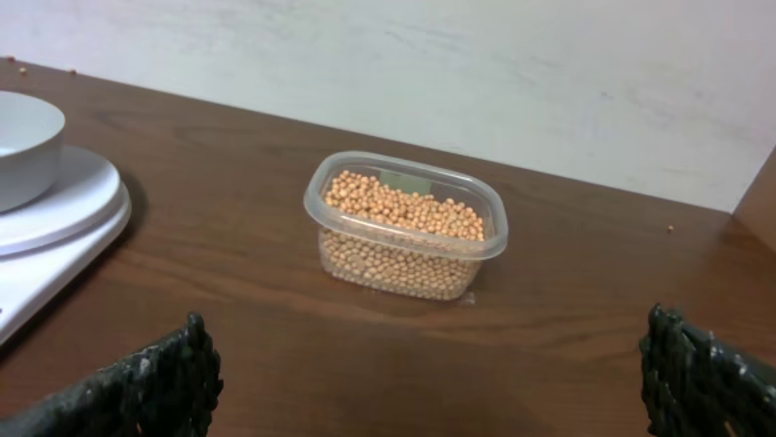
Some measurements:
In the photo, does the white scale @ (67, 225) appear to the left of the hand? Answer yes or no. Yes
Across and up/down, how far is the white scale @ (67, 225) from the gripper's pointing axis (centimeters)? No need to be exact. left: 23, down: 6
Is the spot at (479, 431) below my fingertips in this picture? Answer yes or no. Yes
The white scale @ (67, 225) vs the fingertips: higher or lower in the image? Higher
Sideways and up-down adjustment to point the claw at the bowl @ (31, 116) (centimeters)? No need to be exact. left: 28, up: 0
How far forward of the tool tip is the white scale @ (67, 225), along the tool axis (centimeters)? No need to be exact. 17
